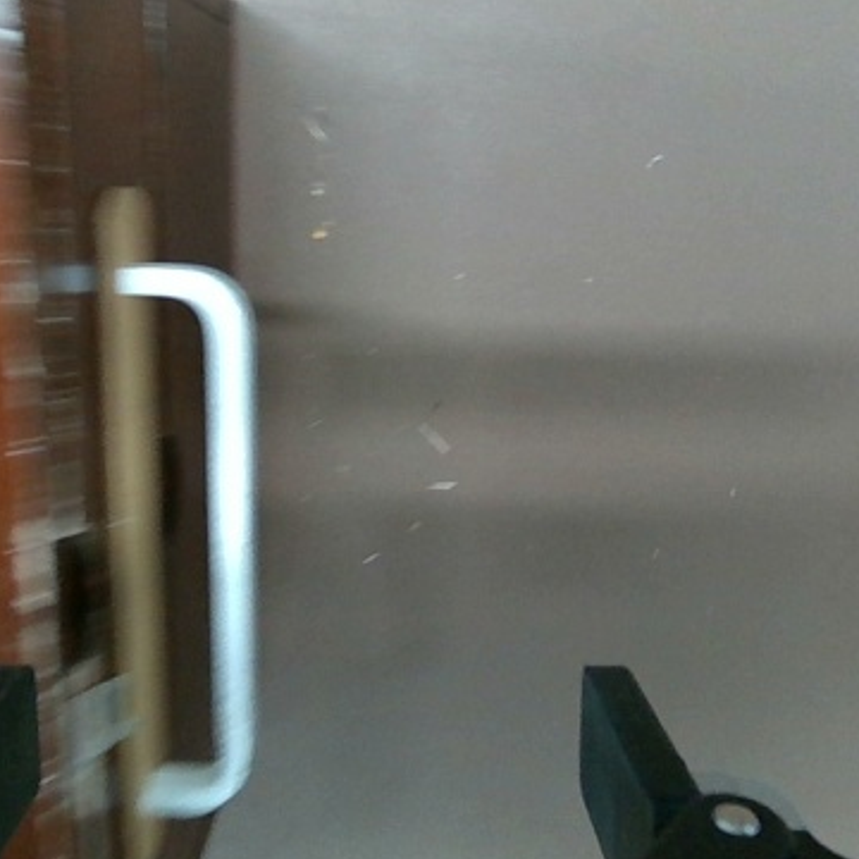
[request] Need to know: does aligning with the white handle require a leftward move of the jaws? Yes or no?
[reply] yes
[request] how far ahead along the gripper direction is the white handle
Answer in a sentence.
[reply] Measured along the approach axis, the fingertips are short of the white handle by 9.6 cm.
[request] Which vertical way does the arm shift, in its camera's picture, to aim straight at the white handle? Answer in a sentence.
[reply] In the camera picture, the vertical way to aim at the white handle is down.
